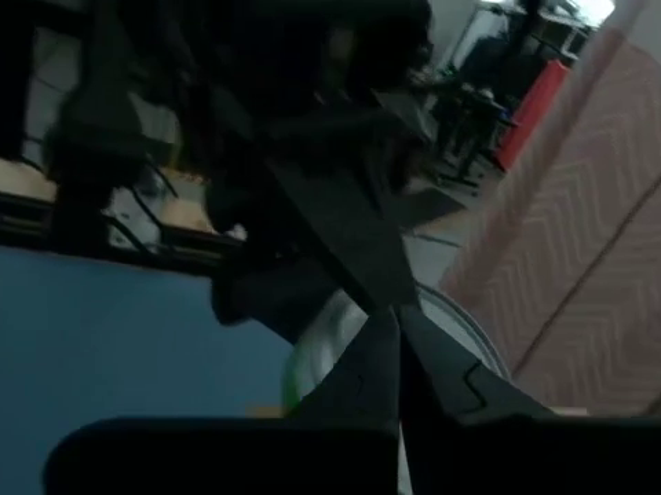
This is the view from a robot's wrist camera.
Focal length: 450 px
Looking through the camera, the spot at pixel column 660, row 62 is about 122cm away.
The real-world distance between the spot at pixel column 653, row 358 and the spot at pixel column 152, row 384 is approximately 149cm.
In this photo, of the spot at pixel column 481, row 145 and the spot at pixel column 50, row 211, the more distant one is the spot at pixel column 481, row 145.
